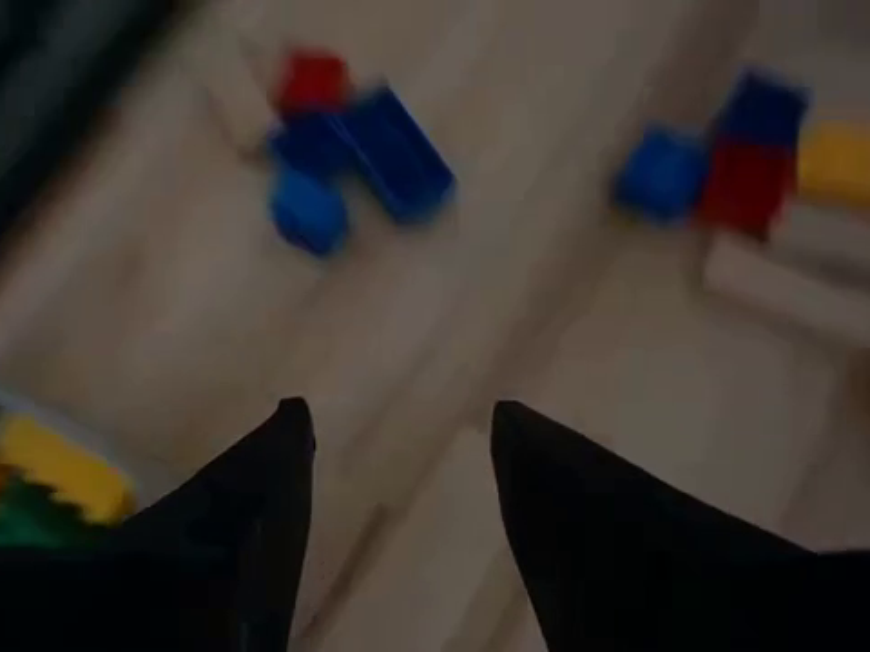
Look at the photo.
1. Would the red block at (749, 183) make it through a 8 centimetres-wide passage?
(1) Yes
(2) No
1
